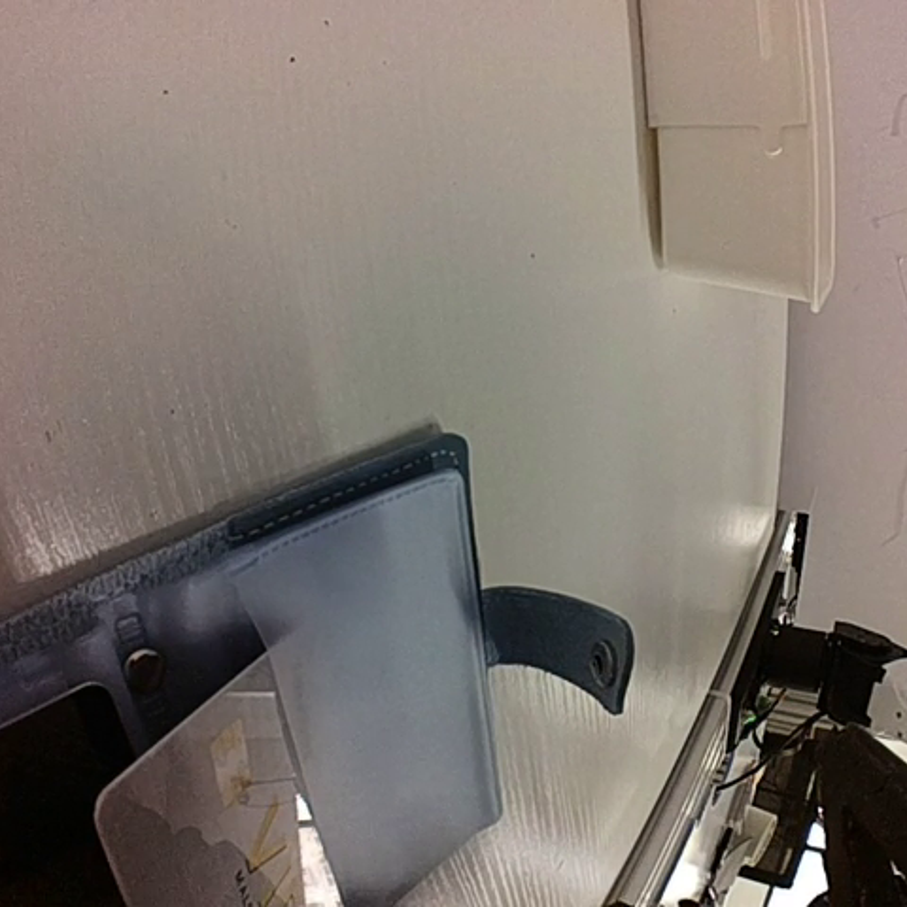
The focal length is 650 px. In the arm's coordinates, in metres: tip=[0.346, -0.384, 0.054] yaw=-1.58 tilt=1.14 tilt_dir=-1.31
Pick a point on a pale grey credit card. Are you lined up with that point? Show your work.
Pale grey credit card: at (203, 826)
Going straight down, the gripper lands at: (338, 700)
Offset right in the picture ≈ -0.042 m
Offset up in the picture ≈ 0.006 m (measured in the arm's xy plane; from this camera angle, the point appears below the landing spot)
Picture right, in the arm's axes = (cos(yaw), sin(yaw)) = (cos(-1.58), sin(-1.58)) = (-0.009, -1.000)
Picture up, in the arm's axes = (-sin(yaw), cos(yaw)) = (1.000, -0.009)
Move = offset right · picture right + offset up · picture up = -0.042 · (-0.009, -1.000) + 0.006 · (1.000, -0.009) = (0.006, 0.042) m
Target = tip + move = (0.346, -0.384) + (0.006, 0.042) = (0.352, -0.342) m
Distance to move = √(0.006² + 0.042²) = 0.042 m
Lined up (within 0.02 m)? 0.042 ≥ 0.02, so no
